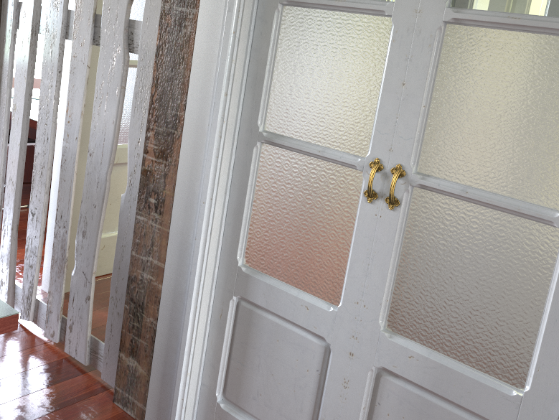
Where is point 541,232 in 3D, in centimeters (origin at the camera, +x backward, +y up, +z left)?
(-146, -5, -59)

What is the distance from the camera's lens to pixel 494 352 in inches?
61.7

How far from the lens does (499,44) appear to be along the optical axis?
1461 millimetres

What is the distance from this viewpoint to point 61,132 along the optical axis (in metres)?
2.98

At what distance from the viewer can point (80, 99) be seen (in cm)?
242

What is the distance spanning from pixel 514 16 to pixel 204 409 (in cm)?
154

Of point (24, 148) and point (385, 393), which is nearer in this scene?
point (385, 393)

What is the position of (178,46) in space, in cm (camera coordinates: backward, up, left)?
(-201, 53, 33)

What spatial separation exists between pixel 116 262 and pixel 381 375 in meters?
1.11

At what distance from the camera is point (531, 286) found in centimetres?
149

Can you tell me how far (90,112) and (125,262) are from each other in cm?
99

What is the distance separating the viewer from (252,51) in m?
1.88

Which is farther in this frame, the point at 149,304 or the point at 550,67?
the point at 149,304

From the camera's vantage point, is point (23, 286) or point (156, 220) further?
point (23, 286)

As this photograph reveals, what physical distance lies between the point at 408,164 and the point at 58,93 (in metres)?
1.57

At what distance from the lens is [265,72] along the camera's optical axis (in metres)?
1.86

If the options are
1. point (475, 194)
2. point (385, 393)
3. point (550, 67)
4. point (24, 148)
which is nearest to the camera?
point (550, 67)

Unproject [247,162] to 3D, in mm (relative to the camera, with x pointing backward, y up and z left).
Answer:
(-1944, 145, 99)

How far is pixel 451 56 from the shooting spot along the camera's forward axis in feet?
5.03

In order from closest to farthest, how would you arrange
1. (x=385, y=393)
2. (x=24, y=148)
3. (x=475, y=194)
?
1. (x=475, y=194)
2. (x=385, y=393)
3. (x=24, y=148)

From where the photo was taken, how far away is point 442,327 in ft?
5.38

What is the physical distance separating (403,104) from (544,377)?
0.70m

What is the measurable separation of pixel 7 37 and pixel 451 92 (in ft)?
6.69
